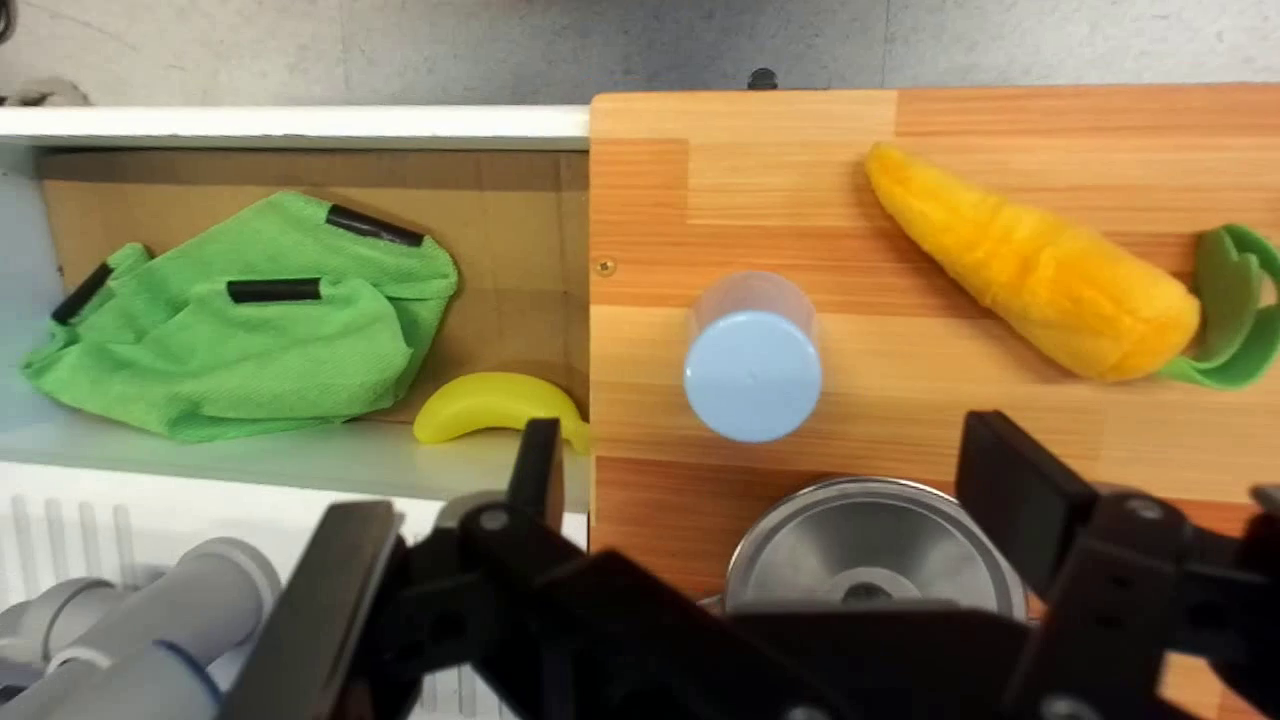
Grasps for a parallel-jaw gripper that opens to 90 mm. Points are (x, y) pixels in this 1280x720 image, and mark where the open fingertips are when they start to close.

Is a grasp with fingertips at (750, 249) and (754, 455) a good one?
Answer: Yes

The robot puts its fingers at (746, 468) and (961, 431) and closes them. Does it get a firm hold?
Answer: No

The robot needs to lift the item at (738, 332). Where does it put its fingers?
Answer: [[661, 338], [852, 372]]

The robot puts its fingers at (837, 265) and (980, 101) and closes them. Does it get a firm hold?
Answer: No

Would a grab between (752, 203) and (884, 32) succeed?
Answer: No

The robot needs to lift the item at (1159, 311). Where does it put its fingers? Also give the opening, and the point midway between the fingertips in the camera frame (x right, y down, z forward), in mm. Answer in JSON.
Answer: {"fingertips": [[939, 317], [1059, 177]], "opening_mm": 57, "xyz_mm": [120, -37, 245]}

